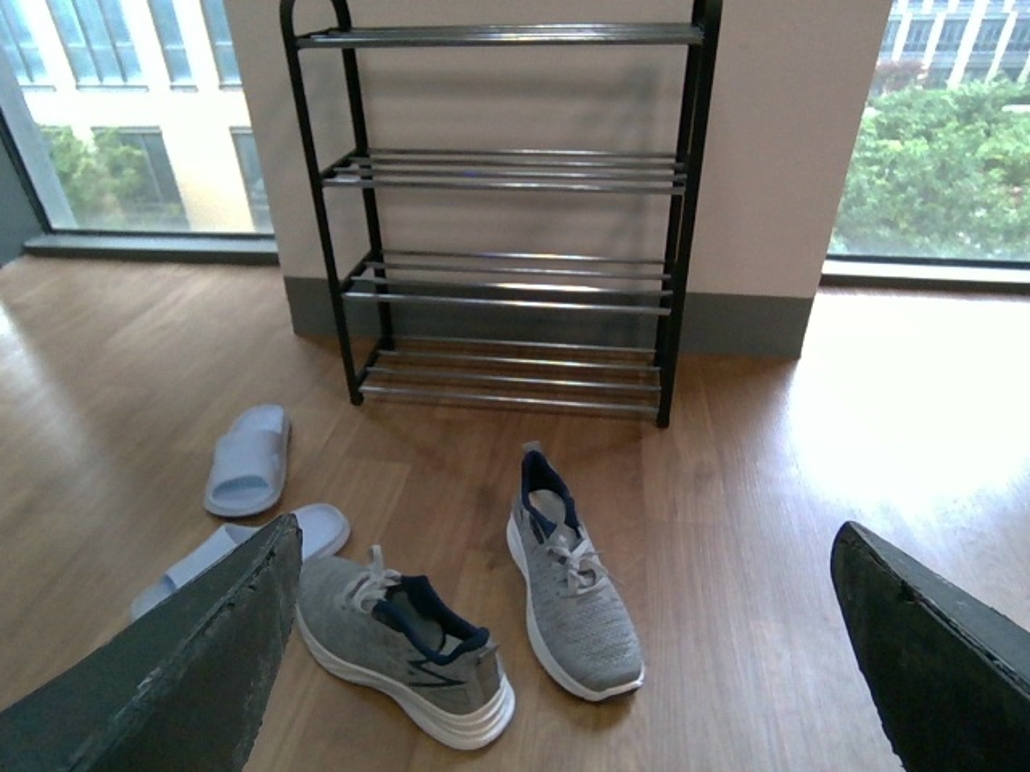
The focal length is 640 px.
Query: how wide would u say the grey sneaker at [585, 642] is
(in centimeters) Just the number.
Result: 8.6
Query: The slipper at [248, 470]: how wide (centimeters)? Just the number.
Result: 10.0
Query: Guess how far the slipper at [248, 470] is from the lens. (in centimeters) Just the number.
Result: 86.0
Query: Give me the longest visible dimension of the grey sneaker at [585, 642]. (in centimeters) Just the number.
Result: 22.5
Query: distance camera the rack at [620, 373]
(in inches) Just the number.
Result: 44.1
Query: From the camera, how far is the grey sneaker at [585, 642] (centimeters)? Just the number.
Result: 61.8
